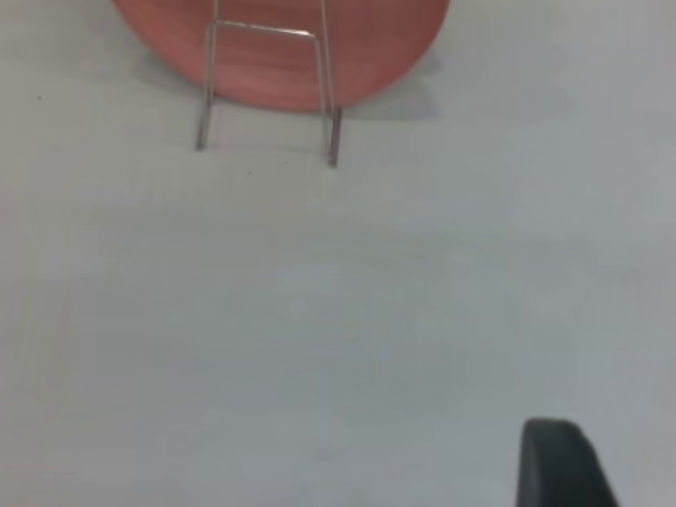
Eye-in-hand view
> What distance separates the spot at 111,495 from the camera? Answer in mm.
About 419 mm.
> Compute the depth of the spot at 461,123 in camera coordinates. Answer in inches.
22.3 in.
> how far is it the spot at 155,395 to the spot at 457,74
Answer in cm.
Approximately 30.5 cm.
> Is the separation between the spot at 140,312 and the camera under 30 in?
Yep.
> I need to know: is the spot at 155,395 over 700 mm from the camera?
Nope.
